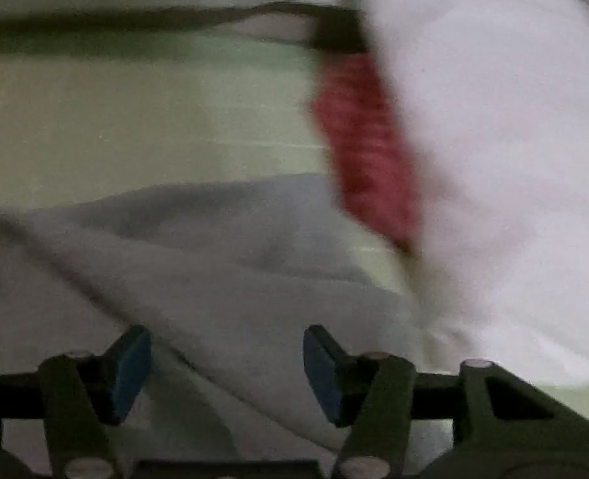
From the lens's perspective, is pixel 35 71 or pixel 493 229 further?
pixel 35 71

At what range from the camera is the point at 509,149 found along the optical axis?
233 mm

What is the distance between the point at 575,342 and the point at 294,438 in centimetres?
15.7

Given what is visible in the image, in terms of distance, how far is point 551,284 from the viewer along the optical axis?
20.7 cm

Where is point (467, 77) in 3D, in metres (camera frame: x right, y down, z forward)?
(0.106, -0.095, 0.258)

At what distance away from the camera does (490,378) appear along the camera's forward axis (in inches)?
3.37

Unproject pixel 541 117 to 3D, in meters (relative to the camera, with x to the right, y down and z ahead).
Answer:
(0.147, -0.068, 0.243)

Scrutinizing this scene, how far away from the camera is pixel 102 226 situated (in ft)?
0.633

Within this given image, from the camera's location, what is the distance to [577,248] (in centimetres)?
21.3

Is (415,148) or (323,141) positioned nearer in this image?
(415,148)

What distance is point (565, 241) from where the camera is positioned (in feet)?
0.698

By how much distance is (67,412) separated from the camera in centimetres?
6.7

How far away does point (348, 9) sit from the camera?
0.394 meters

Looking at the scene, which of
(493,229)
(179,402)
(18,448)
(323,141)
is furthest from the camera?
(323,141)

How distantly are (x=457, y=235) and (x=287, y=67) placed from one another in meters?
0.232

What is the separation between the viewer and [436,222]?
239 mm

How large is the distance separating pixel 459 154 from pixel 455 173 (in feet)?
0.038

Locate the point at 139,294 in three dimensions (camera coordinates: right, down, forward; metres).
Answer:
(-0.059, 0.021, 0.174)

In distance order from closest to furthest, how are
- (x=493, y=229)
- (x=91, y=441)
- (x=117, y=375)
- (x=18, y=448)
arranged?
(x=91, y=441) → (x=117, y=375) → (x=18, y=448) → (x=493, y=229)

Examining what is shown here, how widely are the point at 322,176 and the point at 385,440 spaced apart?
0.757 feet

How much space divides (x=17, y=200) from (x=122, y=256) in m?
0.079

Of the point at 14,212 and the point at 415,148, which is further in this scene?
the point at 415,148
